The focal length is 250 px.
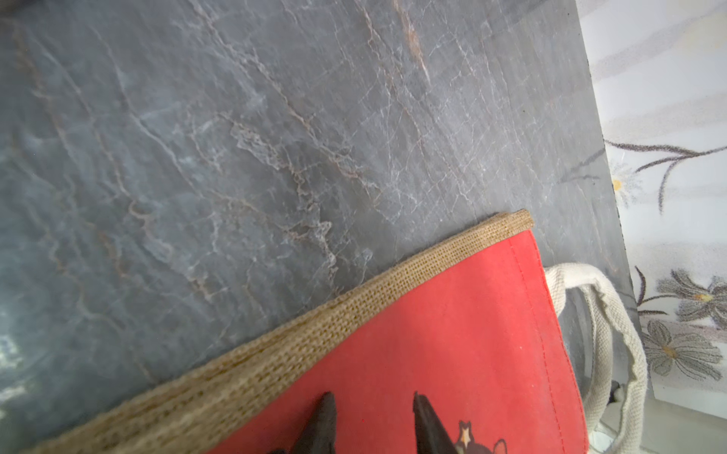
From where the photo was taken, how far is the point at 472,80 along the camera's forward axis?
0.158 m

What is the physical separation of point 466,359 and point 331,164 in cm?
11.5

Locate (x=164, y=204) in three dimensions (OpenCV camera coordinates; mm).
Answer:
(-58, -5, 72)

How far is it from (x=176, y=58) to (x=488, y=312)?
0.174 metres

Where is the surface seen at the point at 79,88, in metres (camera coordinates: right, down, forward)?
(-0.071, -0.031, 0.062)

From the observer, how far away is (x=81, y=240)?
6.3 cm

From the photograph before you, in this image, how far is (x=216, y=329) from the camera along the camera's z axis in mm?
77

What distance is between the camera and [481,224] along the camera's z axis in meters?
0.159

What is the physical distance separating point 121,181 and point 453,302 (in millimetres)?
137

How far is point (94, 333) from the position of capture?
0.063 m

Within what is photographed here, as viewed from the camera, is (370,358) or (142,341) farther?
(370,358)

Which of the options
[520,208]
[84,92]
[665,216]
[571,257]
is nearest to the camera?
[84,92]

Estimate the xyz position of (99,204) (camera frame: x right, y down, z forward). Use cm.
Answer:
(-6.9, -0.5, 6.4)

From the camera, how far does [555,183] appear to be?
0.231m

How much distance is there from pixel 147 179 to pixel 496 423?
189 millimetres

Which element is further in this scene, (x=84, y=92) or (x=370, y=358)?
(x=370, y=358)

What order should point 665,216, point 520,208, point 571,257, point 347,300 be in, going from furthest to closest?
point 665,216 → point 571,257 → point 520,208 → point 347,300

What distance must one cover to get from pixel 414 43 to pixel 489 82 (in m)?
0.069

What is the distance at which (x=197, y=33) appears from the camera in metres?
0.077

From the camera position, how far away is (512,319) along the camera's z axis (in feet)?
0.534

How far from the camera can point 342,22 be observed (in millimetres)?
105

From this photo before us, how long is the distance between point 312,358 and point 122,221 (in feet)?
0.216

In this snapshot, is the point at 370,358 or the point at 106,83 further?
the point at 370,358
